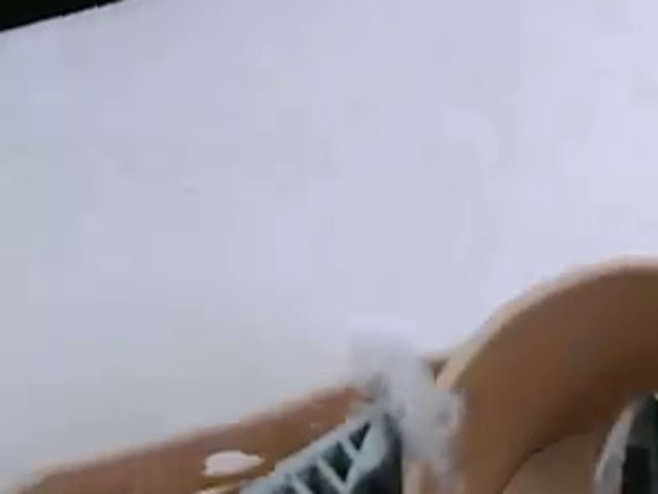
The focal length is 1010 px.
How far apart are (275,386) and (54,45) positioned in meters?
0.146

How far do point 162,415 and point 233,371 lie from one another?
0.087ft

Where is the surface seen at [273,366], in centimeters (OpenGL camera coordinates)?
(-1.8, -4.0, -33.7)

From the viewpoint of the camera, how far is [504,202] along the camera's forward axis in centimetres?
34.1

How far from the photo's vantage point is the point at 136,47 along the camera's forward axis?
0.367 meters

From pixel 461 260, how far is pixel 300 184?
6.2 cm

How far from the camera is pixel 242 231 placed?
0.349 m

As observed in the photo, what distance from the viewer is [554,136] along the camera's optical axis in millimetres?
344

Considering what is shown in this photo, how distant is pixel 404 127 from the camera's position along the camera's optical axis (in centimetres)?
35.1

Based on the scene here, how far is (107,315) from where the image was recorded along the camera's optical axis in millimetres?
347

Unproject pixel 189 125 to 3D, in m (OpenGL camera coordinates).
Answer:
(-0.048, 0.043, -0.359)

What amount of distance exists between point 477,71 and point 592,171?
0.054 m

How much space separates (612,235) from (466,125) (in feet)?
0.209

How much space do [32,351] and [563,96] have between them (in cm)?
20.0

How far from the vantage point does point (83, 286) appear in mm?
350

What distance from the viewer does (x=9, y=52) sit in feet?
1.218

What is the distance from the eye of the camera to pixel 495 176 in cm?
34.3

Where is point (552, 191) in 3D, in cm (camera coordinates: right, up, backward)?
(7.7, 1.9, -34.0)
